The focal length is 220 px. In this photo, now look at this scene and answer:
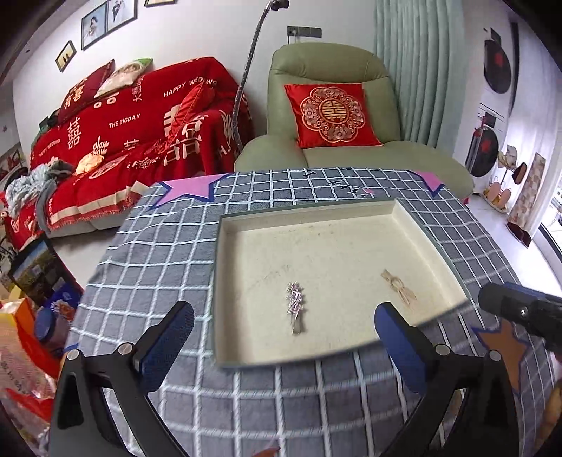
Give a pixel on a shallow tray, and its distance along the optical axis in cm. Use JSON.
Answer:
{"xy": [306, 210], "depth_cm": 31.0}

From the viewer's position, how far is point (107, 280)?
24.7 cm

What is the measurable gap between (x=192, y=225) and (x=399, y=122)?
1.265 meters

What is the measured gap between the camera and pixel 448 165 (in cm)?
66.0

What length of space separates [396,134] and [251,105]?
3.181 ft

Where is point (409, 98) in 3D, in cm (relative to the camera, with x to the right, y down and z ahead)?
(73.5, -82.4, 90.0)

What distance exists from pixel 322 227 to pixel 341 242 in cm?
4.0

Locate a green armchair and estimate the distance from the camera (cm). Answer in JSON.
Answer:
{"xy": [333, 63], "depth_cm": 86.0}

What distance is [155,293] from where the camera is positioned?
237mm

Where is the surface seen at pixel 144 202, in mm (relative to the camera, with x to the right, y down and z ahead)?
(-302, -83, 396)

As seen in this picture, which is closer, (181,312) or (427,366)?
(427,366)

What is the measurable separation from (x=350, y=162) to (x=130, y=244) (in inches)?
28.76

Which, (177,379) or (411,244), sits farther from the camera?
(411,244)

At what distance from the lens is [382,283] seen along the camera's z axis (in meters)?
0.240

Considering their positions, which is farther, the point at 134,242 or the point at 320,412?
the point at 134,242

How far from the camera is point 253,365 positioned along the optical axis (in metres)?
0.152

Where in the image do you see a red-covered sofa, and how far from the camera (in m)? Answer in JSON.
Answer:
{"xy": [141, 134], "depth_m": 1.092}

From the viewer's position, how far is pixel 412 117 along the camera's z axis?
3.079 ft

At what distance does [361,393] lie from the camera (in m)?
0.152

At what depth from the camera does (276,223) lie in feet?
1.038
